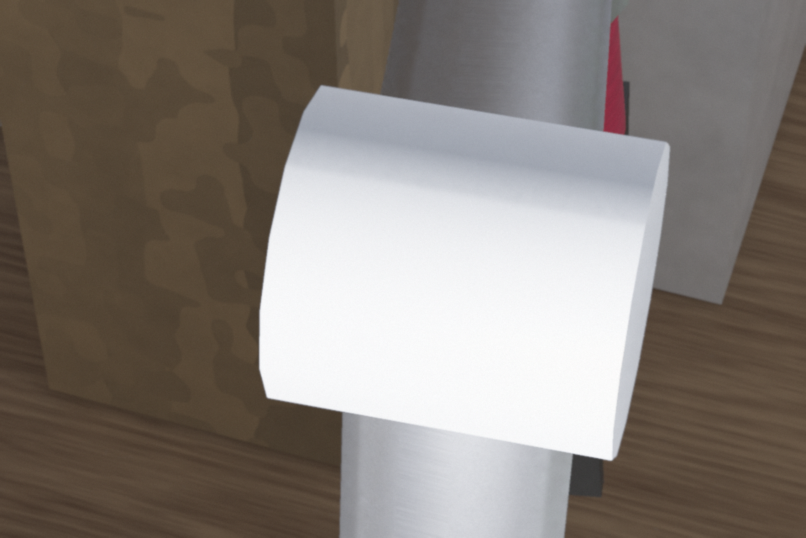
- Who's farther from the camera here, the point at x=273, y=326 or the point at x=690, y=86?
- the point at x=690, y=86
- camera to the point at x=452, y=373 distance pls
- 53.0 centimeters
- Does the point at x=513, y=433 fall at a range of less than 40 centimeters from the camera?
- no
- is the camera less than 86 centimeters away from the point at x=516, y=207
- yes
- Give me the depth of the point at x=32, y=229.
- 200.9 centimeters
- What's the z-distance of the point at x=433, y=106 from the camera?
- 54.9 centimeters
